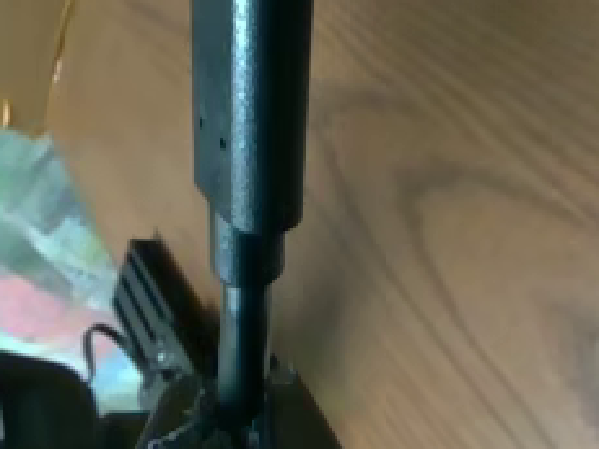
closer: the spot at (307, 328) or the spot at (535, 439) = spot at (535, 439)
closer: the spot at (330, 284) or the spot at (512, 146) = spot at (512, 146)
closer: the spot at (486, 16) or the spot at (6, 6) = spot at (486, 16)
est. distance the spot at (486, 16) to the spot at (307, 328) (meters) = 0.19
range to the spot at (403, 317) (meters) = 0.40
estimated 3D distance, the spot at (535, 439) to the spot at (512, 146) (meters) = 0.11
3D distance between the spot at (330, 284) and the spot at (403, 317) (meters) = 0.06
